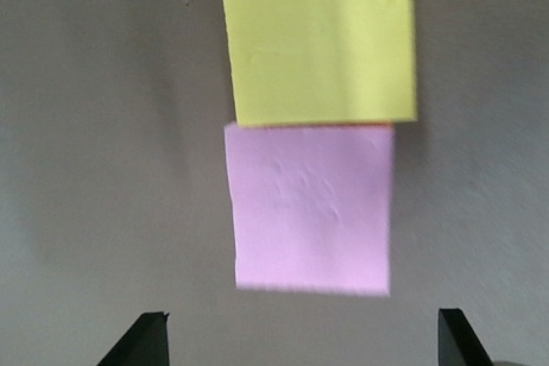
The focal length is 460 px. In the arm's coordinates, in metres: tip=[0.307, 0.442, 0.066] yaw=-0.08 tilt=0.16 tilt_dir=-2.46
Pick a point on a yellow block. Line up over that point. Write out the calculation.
Yellow block: at (316, 27)
Spot straight below the gripper: (309, 295)
Error right in the image ≈ 0.006 m
Error up in the image ≈ 0.101 m
Image right, in the arm's axes = (cos(yaw), sin(yaw)) = (cos(-0.08), sin(-0.08)) = (0.997, -0.080)
Image up, in the arm's axes = (-sin(yaw), cos(yaw)) = (0.080, 0.997)
Move = error right × image right + error up × image up = 0.006 × (0.997, -0.080) + 0.101 × (0.080, 0.997) = (0.014, 0.100) m
New position = tip + move = (0.307, 0.442) + (0.014, 0.100) = (0.321, 0.542) m
Length of the move = √(0.014² + 0.100²) = 0.101 m
Lined up already (within 0.02 m)? 0.101 ≥ 0.02, so no
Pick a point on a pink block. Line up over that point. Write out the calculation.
Pink block: at (313, 208)
Spot straight below the gripper: (309, 295)
Error right in the image ≈ 0.002 m
Error up in the image ≈ 0.036 m
Image right, in the arm's axes = (cos(yaw), sin(yaw)) = (cos(-0.08), sin(-0.08)) = (0.997, -0.080)
Image up, in the arm's axes = (-sin(yaw), cos(yaw)) = (0.080, 0.997)
Move = error right × image right + error up × image up = 0.002 × (0.997, -0.080) + 0.036 × (0.080, 0.997) = (0.005, 0.036) m
New position = tip + move = (0.307, 0.442) + (0.005, 0.036) = (0.312, 0.478) m
Length of the move = √(0.005² + 0.036²) = 0.036 m
Lined up already (within 0.02 m)? 0.036 ≥ 0.02, so no
